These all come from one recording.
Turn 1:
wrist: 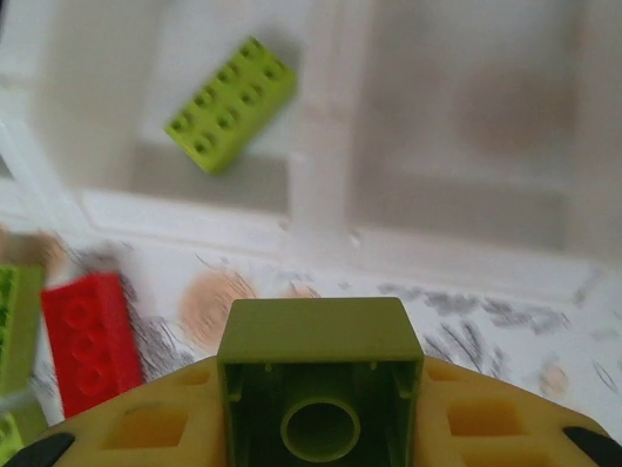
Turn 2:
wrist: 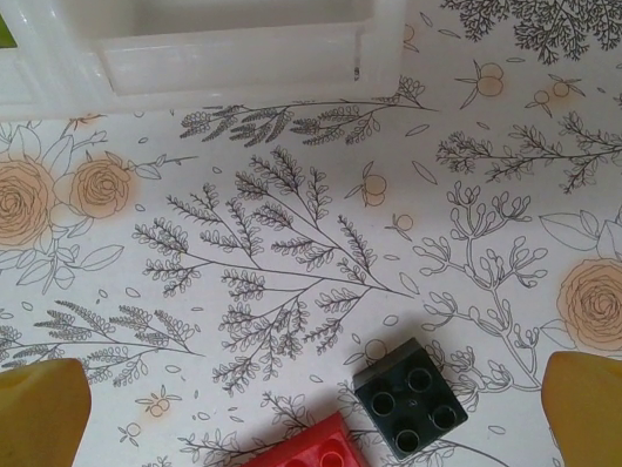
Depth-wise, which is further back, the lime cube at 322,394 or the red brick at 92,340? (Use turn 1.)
the red brick
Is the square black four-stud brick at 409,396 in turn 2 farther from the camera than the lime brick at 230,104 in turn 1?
no
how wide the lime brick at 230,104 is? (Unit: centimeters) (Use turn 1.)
3.5cm
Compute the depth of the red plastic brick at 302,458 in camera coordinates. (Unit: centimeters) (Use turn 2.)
17.1cm
